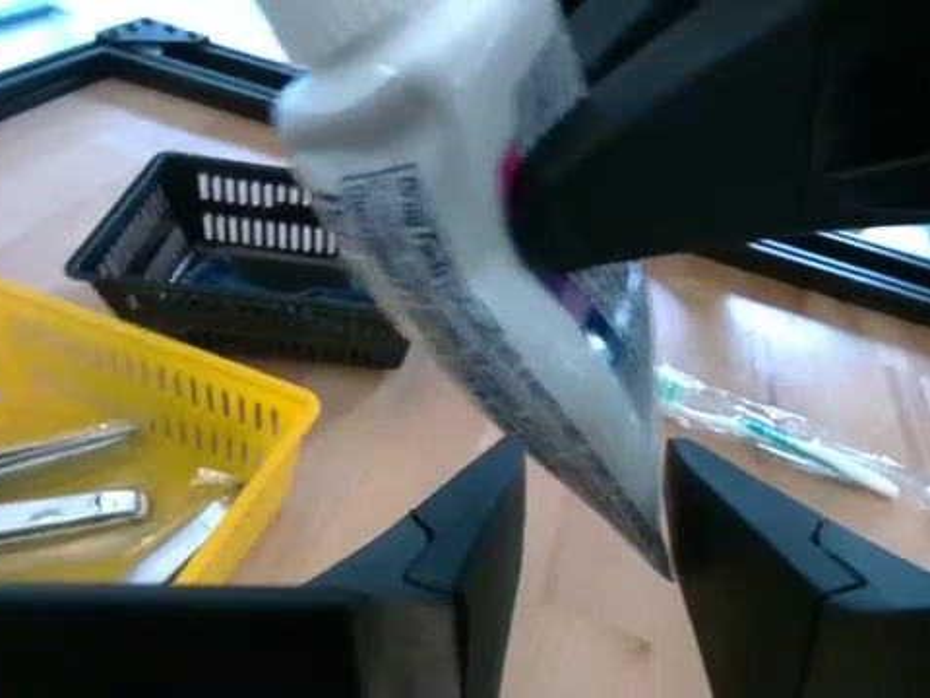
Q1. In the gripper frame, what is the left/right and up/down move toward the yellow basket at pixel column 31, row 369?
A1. Left: 22.0 cm / down: 3.8 cm

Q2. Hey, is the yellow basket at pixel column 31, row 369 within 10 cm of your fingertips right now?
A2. No

